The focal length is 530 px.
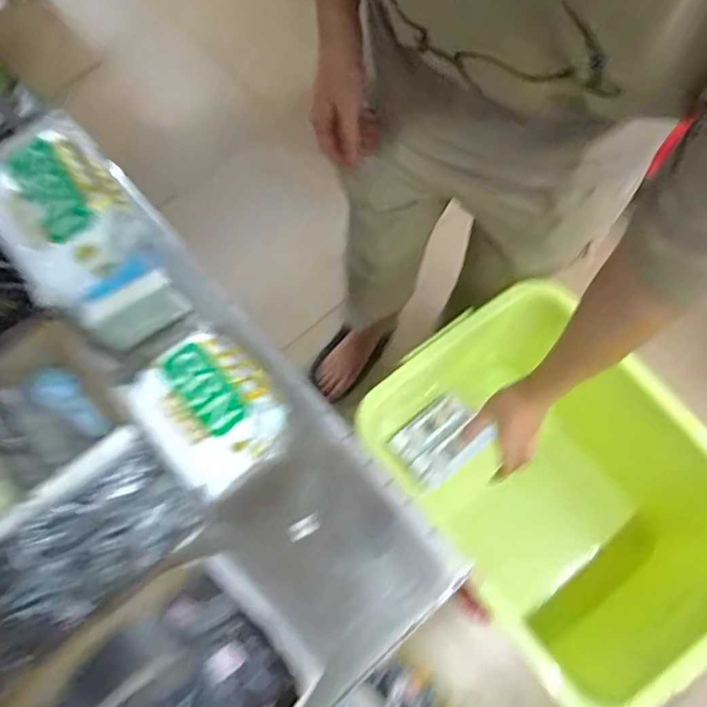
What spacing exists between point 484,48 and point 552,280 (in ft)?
1.51

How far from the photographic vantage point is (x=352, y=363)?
137.7 centimetres

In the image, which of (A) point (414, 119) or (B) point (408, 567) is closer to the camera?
(B) point (408, 567)

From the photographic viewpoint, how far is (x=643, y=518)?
96.2cm

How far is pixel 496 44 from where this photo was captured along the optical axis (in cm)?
39.6

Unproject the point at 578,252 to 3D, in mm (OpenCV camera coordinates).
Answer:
(311, -137, 741)

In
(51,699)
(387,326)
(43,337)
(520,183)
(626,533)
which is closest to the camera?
(51,699)

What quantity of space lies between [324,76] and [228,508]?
1.575 feet

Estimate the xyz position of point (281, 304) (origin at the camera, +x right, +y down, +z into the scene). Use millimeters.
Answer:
(-202, -134, 1483)

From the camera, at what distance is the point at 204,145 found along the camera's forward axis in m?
2.18

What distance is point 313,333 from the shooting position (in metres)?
1.47

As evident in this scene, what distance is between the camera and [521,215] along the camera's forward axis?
675mm

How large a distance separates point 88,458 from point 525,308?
680mm

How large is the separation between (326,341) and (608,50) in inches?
45.89

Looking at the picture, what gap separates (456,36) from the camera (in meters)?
0.42

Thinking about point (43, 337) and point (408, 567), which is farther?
point (43, 337)

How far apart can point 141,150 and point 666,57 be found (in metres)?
2.06

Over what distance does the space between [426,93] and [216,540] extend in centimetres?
54.5

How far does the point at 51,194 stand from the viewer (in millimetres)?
519

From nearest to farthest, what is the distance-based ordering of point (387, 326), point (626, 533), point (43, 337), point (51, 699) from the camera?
point (51, 699), point (43, 337), point (626, 533), point (387, 326)

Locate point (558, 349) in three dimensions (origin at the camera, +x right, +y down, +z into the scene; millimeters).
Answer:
(239, -4, 617)

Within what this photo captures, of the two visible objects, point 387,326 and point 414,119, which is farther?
point 387,326

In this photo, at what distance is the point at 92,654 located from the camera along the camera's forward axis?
1.596 ft
